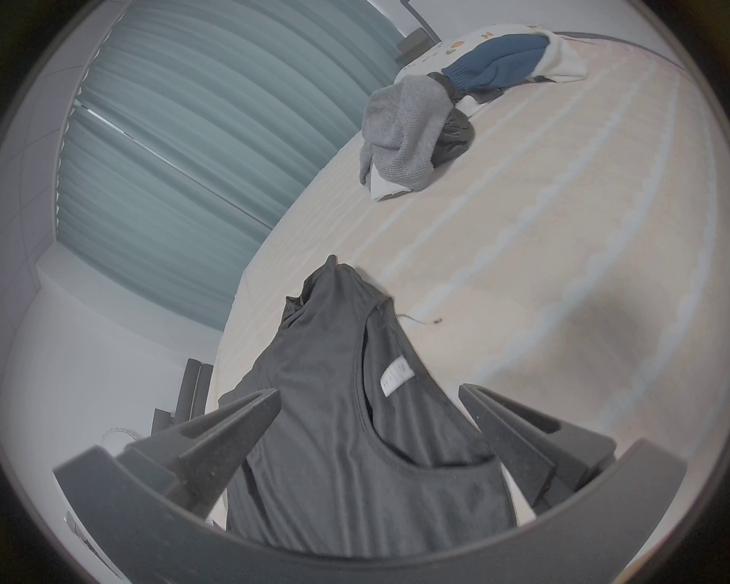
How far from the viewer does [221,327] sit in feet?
6.99

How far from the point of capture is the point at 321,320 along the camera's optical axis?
277 mm

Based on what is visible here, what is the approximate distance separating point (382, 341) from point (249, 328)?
0.55m

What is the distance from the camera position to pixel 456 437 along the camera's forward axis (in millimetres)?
113

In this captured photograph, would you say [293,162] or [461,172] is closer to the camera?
[461,172]

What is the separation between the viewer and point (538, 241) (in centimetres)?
12.8

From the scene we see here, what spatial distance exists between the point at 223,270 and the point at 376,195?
187.7 cm

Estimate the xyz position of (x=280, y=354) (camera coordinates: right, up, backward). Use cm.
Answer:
(-14.8, -11.0, -32.3)

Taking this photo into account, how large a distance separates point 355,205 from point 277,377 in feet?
1.20

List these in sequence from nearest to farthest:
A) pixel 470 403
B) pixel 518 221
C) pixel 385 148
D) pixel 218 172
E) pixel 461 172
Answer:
pixel 470 403 < pixel 518 221 < pixel 461 172 < pixel 385 148 < pixel 218 172

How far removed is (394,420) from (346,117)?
5.063 feet

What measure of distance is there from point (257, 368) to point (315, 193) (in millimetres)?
707

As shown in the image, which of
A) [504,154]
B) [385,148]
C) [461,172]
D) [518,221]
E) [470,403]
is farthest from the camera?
[385,148]

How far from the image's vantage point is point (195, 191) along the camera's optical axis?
1.08 m

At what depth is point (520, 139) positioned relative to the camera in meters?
0.17

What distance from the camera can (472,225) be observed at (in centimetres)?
18.2

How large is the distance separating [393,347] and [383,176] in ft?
0.82

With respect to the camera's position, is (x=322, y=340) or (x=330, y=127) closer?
(x=322, y=340)

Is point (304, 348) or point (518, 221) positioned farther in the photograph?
point (304, 348)

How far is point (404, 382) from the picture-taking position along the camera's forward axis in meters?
0.16

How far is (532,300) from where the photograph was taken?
11.8 centimetres

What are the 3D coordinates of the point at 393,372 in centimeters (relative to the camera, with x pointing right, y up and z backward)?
(2.5, -7.1, -16.5)

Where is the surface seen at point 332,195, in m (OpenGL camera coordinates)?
(-0.101, 0.299, -0.568)
